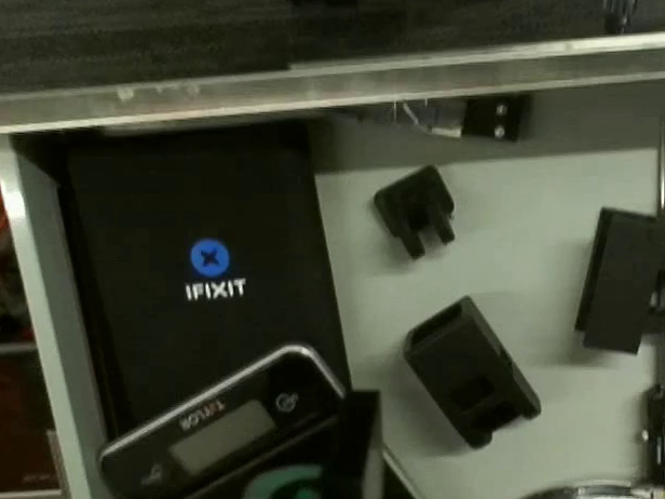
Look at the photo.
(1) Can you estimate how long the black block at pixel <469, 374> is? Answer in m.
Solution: about 0.075 metres
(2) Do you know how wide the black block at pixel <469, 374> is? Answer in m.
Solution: about 0.049 metres
